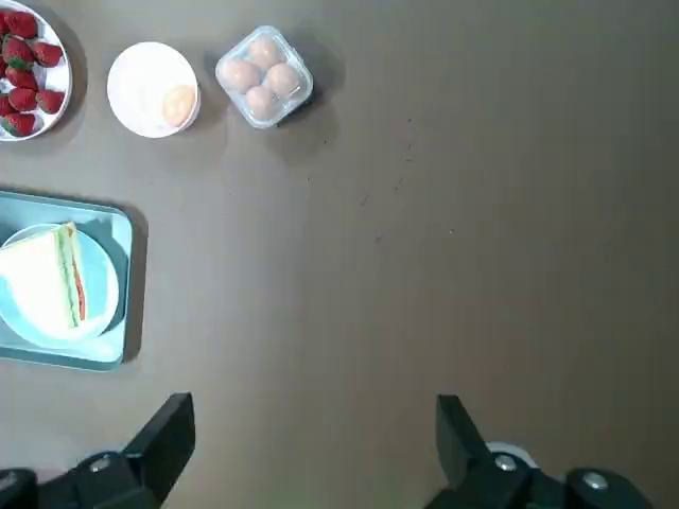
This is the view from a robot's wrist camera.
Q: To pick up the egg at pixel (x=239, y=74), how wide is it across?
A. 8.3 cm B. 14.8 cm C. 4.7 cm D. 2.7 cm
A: C
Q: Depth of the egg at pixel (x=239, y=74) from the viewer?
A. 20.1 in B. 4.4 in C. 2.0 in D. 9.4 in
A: A
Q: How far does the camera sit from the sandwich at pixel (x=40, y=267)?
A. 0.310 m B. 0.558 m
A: B
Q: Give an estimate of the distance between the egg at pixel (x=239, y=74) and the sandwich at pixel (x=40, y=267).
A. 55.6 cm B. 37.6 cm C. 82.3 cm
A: B
